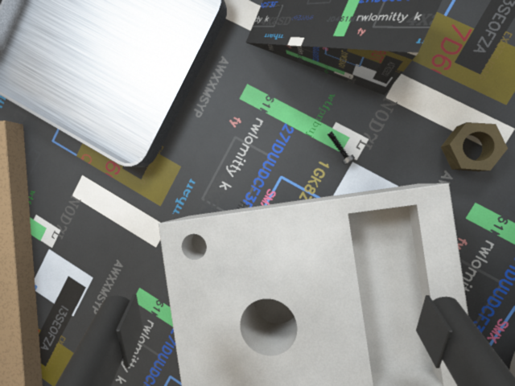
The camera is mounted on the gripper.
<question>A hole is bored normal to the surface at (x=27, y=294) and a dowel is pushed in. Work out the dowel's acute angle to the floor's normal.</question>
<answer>About 90°.</answer>
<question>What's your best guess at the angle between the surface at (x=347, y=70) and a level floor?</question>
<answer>About 90°.</answer>
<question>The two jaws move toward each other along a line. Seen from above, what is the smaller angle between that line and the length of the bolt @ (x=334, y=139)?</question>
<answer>About 55°.</answer>
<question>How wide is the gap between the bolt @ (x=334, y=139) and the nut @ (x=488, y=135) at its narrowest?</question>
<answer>About 5.0cm.</answer>
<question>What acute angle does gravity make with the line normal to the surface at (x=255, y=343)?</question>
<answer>About 90°.</answer>
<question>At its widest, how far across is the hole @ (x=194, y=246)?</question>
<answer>About 1.4cm.</answer>
